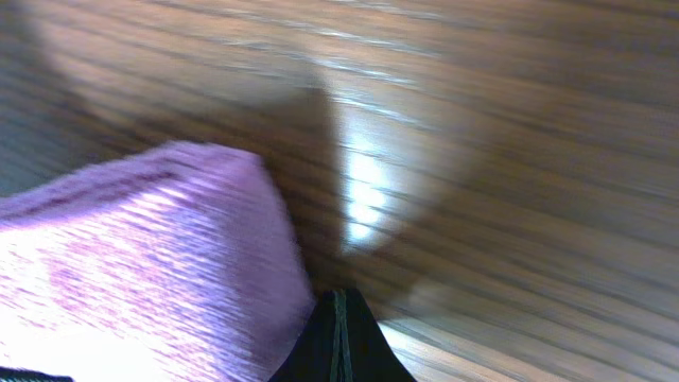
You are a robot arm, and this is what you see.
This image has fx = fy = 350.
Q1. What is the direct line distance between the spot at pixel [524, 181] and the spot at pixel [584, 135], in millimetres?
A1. Just about 13 millimeters.

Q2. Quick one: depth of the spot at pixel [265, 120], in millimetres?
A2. I'd estimate 87 millimeters.

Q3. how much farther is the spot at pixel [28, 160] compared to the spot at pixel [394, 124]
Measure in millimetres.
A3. Roughly 51 millimeters.

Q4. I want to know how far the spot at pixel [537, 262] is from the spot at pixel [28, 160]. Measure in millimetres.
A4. roughly 171 millimeters

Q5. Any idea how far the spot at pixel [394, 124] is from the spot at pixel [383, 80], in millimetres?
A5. I'd say 10 millimeters.

